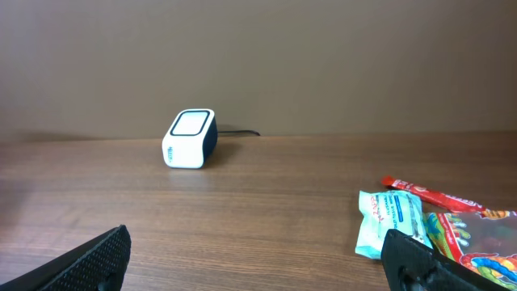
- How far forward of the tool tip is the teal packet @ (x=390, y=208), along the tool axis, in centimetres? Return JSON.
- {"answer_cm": 19.9}
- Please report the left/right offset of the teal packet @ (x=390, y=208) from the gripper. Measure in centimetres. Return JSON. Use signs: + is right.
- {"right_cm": 17.1}
